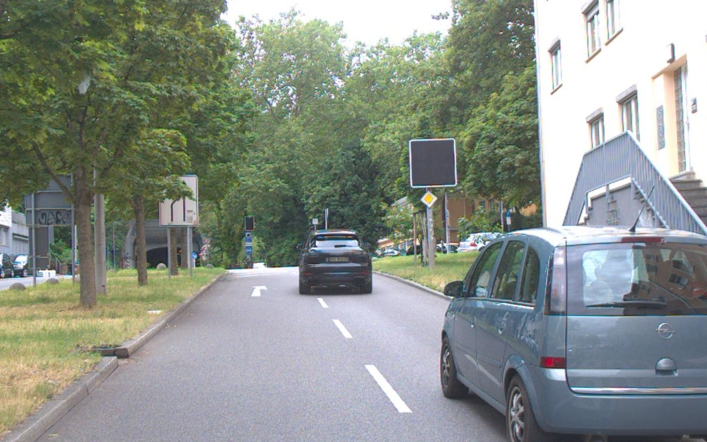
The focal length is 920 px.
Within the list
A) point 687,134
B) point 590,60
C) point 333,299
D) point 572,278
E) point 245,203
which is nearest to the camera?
point 572,278

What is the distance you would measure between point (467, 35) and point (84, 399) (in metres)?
28.8

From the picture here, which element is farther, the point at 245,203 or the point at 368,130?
the point at 245,203

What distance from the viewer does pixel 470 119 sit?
37871 mm

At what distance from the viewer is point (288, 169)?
7002cm

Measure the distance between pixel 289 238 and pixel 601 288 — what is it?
6864 cm

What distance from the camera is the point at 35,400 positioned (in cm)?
771

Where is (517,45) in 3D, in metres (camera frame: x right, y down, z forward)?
(7.44, -7.59, 42.20)

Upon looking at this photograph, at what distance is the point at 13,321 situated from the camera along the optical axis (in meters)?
15.1

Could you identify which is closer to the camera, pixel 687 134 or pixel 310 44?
pixel 687 134

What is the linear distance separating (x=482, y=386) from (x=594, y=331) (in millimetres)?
2478

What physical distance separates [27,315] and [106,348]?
5.97 metres

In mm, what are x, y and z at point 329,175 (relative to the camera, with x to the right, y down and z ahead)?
(-1816, -3343, 70743)

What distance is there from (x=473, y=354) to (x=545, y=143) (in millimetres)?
22066

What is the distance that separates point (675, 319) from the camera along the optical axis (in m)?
5.46

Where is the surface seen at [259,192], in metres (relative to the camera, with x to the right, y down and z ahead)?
(-7.08, -2.05, 69.06)

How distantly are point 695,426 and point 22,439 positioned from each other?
453 cm

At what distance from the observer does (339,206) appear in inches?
2717

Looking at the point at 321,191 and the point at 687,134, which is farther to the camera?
the point at 321,191

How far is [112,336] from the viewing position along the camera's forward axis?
12387mm

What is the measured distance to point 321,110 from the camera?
7456 cm

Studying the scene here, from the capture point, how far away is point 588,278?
5.76 meters

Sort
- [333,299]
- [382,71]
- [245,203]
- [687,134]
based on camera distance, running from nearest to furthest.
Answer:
[687,134], [333,299], [382,71], [245,203]
